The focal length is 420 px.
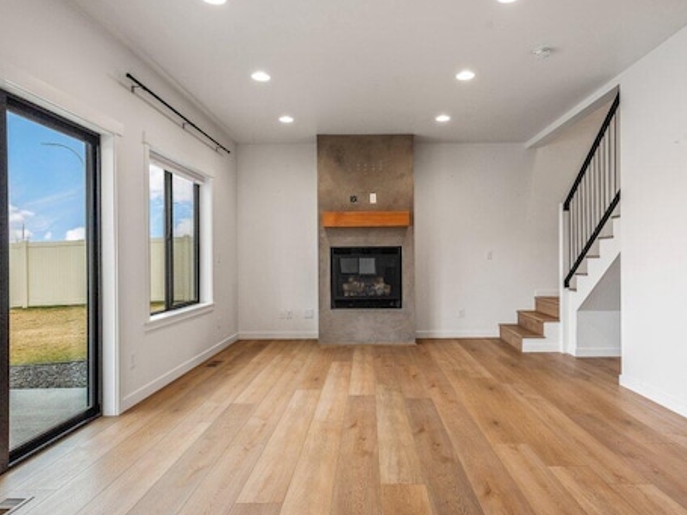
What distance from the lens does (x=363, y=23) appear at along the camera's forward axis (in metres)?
2.92

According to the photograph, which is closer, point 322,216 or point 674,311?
point 674,311

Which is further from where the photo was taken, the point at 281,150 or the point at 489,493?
the point at 281,150

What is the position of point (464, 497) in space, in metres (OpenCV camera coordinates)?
(0.58, 1.15, 1.98)

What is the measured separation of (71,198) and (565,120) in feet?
16.4

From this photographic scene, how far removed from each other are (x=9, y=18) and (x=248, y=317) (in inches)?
181

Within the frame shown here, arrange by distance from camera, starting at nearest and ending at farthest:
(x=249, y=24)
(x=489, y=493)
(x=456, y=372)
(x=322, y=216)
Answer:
1. (x=489, y=493)
2. (x=249, y=24)
3. (x=456, y=372)
4. (x=322, y=216)

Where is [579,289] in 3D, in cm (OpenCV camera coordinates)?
(272, 37, 468)

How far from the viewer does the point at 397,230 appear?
5678mm

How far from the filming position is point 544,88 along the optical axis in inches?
160

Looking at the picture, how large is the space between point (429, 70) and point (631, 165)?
1.99 meters

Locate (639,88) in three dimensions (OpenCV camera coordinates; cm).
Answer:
(255, -145, 346)

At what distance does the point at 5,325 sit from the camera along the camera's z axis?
2405 millimetres

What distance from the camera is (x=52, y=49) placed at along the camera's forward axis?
2.66 metres

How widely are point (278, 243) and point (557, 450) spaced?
4684mm

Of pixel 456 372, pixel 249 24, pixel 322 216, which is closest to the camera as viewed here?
pixel 249 24

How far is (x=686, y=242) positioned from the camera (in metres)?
2.93

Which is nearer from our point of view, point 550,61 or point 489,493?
point 489,493

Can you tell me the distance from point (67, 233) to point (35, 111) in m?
0.80

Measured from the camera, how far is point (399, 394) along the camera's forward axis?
358 centimetres

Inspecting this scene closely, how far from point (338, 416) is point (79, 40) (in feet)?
10.3

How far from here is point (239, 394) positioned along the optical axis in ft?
12.1

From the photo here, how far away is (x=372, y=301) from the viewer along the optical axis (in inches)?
225
